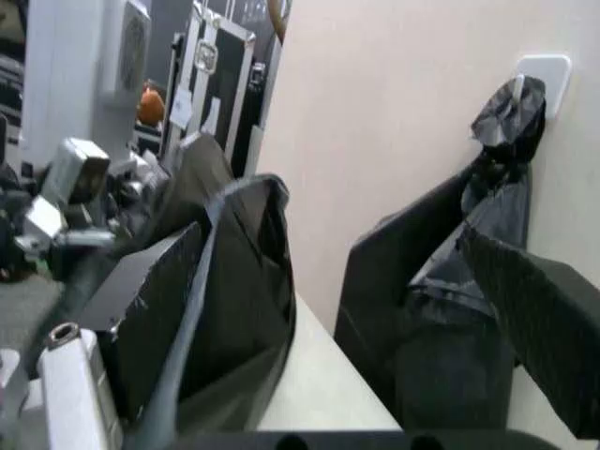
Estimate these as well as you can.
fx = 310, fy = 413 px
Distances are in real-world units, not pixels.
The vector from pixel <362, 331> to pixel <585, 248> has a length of 230 mm.
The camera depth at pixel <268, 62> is 1517 mm.
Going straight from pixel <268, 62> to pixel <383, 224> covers 1302 mm.
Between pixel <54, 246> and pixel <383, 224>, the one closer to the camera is pixel <54, 246>.
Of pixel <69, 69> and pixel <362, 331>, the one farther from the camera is pixel <69, 69>.
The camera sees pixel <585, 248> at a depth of 280 mm.
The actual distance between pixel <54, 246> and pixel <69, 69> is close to 1441 mm.
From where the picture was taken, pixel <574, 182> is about 293 mm away.
